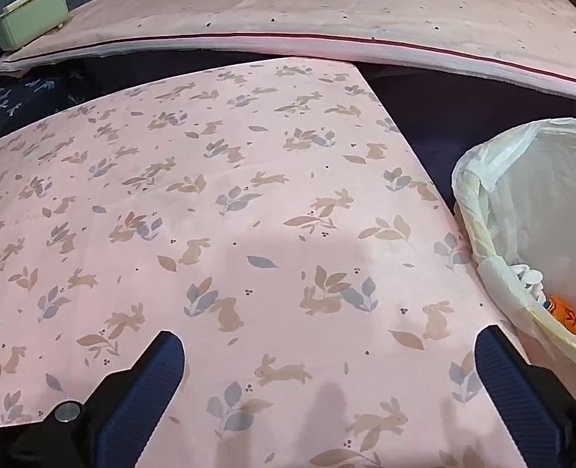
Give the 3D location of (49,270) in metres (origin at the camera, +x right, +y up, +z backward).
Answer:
(-0.194, -0.030, -0.261)

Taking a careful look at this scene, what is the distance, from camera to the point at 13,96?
2.133 feet

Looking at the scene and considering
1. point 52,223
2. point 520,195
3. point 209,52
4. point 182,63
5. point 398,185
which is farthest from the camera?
point 182,63

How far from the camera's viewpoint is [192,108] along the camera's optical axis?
0.392 m

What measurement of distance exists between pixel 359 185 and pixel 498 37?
348 mm

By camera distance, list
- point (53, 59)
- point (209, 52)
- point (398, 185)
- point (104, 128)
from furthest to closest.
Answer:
point (53, 59)
point (209, 52)
point (104, 128)
point (398, 185)

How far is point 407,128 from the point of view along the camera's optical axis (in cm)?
64.8

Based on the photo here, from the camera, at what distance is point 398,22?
1.413 ft

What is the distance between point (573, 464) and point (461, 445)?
0.132 metres

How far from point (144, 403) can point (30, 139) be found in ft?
1.653

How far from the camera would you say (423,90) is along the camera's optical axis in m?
0.577

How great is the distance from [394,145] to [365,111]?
0.062 meters

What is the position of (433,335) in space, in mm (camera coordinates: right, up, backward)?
(80, -57, -194)

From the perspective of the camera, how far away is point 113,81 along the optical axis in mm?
764

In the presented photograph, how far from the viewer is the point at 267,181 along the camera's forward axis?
0.298 metres

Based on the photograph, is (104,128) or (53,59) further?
(53,59)

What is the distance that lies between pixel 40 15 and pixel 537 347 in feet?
3.605

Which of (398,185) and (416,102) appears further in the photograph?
(416,102)

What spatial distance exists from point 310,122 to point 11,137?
47.2 centimetres

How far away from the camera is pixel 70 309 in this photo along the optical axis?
0.769ft

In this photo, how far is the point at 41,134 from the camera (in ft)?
1.388

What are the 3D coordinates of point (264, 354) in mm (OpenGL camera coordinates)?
(-14, -67, -202)

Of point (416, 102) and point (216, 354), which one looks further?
point (416, 102)
